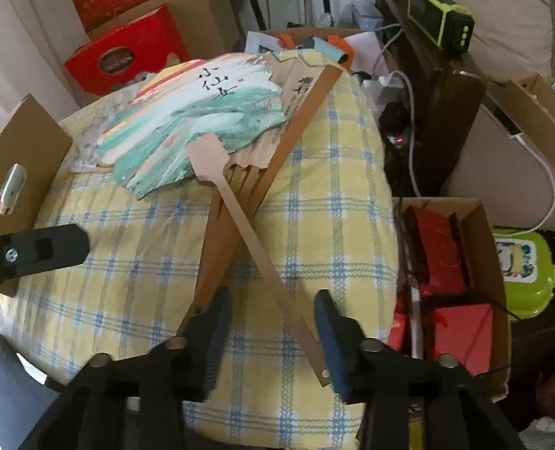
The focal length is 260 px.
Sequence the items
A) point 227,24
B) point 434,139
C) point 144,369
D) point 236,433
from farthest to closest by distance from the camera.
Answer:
1. point 227,24
2. point 434,139
3. point 236,433
4. point 144,369

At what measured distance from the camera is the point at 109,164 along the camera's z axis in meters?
0.20

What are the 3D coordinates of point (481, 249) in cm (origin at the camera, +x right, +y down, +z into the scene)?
(35.5, 4.2, 35.5)

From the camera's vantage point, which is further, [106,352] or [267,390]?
[106,352]

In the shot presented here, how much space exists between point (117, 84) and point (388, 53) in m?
0.72

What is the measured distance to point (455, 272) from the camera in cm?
35.1

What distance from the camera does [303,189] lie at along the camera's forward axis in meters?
0.19

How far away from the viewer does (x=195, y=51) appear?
0.58 metres

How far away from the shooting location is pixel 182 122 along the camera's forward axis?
0.21m

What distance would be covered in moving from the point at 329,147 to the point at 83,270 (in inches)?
9.36

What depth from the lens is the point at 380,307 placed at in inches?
5.80

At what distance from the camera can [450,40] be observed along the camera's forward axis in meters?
0.26

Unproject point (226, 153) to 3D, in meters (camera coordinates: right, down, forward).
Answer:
(-0.036, -0.050, 0.177)

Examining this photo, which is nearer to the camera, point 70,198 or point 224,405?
point 224,405

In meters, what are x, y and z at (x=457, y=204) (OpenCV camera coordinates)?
(0.319, -0.037, 0.385)

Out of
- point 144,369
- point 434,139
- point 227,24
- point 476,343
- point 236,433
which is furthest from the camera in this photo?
point 227,24

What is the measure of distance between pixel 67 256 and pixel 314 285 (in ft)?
0.44

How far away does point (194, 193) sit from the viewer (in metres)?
0.20

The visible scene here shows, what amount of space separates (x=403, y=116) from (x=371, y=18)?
0.44 m

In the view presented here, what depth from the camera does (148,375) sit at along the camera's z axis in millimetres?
61

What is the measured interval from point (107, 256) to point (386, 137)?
481mm

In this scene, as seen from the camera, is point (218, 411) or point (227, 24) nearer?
point (218, 411)

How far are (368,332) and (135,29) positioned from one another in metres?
0.70
